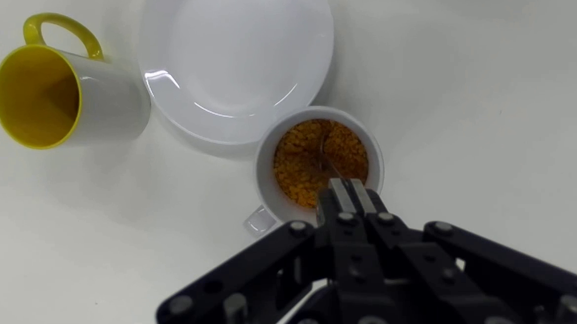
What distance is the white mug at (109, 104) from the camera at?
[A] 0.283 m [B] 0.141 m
[A]

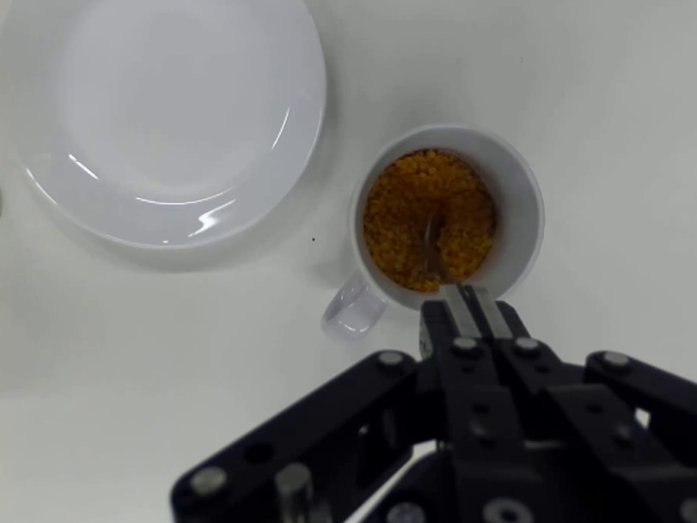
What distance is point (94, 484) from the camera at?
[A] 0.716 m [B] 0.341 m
[B]

